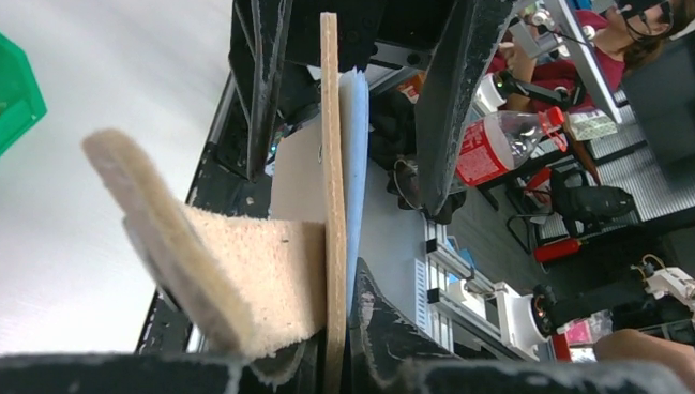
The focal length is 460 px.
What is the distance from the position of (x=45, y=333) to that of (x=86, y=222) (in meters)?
0.111

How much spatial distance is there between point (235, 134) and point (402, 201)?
15.69 inches

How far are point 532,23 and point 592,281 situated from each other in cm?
369.7

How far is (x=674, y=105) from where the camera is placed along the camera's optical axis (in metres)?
3.880

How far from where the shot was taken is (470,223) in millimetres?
3266

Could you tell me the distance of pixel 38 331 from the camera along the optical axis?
1.254 ft

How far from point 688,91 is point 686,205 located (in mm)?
952

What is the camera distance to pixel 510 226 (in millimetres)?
3938

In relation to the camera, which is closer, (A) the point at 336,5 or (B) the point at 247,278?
(B) the point at 247,278

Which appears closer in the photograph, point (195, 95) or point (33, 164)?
point (33, 164)

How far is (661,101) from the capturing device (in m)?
3.950

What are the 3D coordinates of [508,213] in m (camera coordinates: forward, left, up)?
(4.000, -1.382, -0.145)

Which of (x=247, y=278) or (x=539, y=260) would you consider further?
(x=539, y=260)

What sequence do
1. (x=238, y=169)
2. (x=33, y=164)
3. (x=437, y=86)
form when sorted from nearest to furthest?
1. (x=437, y=86)
2. (x=33, y=164)
3. (x=238, y=169)

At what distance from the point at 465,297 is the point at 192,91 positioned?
0.672 metres

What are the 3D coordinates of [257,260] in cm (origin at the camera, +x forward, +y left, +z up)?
(7.0, 1.4, -1.0)

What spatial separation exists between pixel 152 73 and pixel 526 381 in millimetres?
632

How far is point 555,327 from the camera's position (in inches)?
40.02

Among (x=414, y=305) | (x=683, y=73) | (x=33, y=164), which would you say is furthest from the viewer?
(x=683, y=73)

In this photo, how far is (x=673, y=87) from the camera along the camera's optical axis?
3927 mm

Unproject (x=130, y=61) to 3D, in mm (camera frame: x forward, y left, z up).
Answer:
(563, 265, 165)

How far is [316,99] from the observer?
0.586m

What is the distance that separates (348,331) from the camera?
3.46 inches
